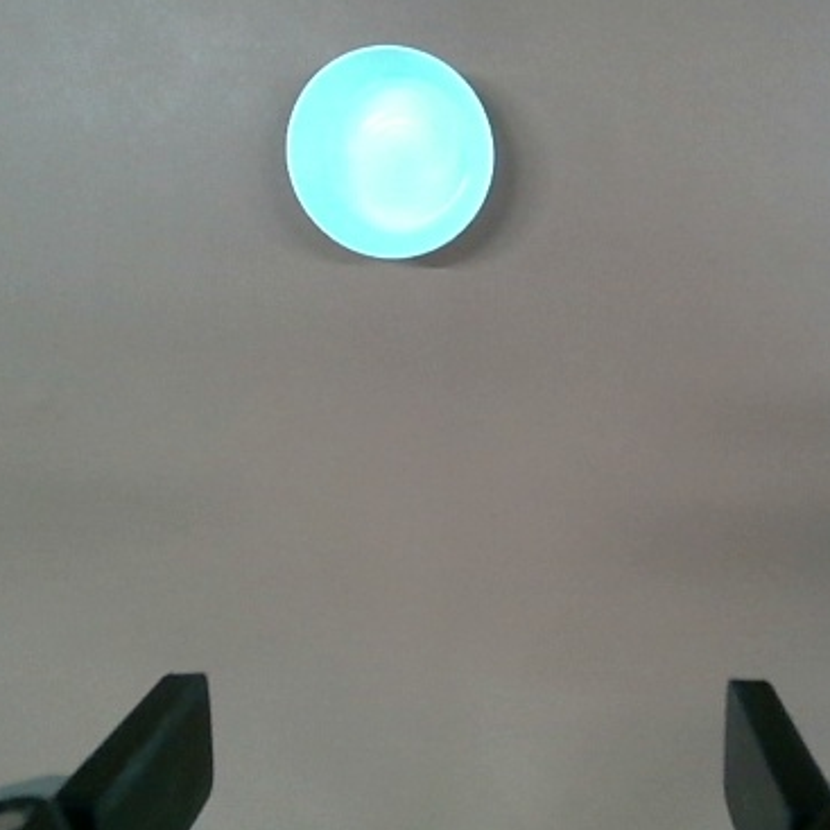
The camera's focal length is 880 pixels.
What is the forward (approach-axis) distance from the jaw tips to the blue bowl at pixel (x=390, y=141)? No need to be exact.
40 cm ahead.
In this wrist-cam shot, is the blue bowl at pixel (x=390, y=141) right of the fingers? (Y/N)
N
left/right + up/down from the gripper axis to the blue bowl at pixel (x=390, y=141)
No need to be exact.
It's 7 cm left and 16 cm up.
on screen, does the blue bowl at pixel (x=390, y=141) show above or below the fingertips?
In the image, the blue bowl at pixel (x=390, y=141) is above the fingertips.
